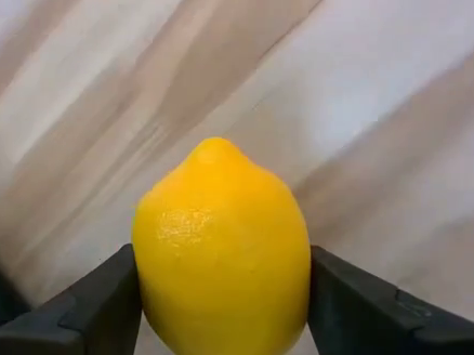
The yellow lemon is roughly 5.5 centimeters across.
